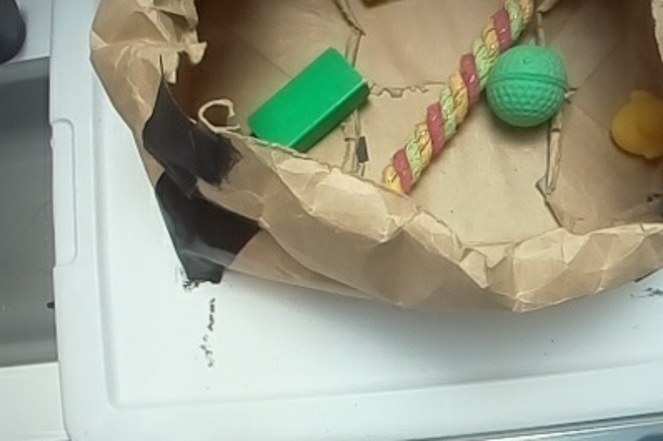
Input: Toward the green ball: must the small yellow toy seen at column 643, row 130 shift left or right in the frame?
Output: left
Input: To reach the green ball, does the green block seen at column 310, row 105 need to go left or right, judging by the image?
Output: right
Input: Check this for me: is the green ball wider than 8 cm?
Output: no
